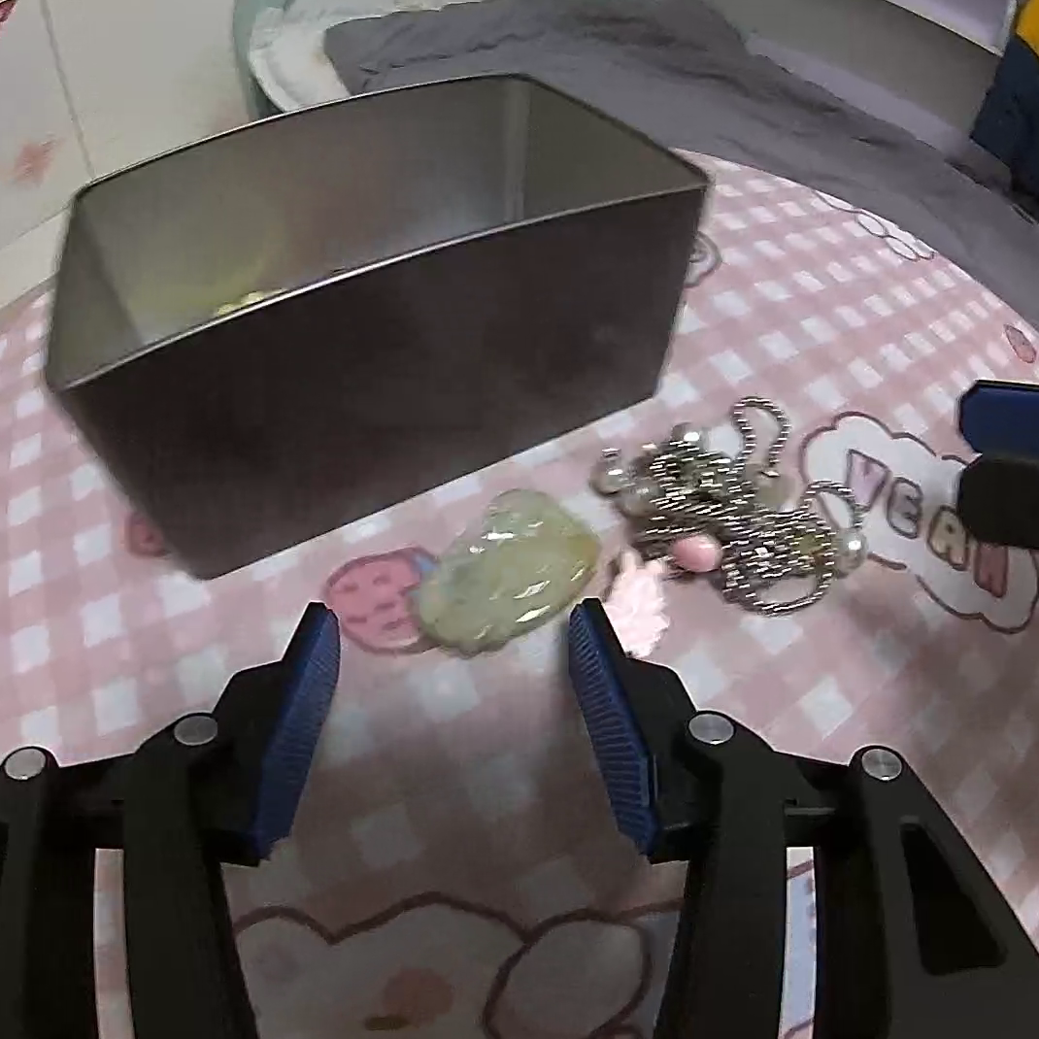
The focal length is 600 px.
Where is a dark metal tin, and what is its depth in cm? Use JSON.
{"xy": [374, 390], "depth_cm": 11.5}
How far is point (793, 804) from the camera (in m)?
0.061
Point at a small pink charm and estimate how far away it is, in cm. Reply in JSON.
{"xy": [641, 597], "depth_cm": 12.6}
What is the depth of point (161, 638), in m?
0.125
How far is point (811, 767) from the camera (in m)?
0.067
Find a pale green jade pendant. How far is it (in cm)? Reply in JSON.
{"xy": [507, 568], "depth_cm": 12.7}
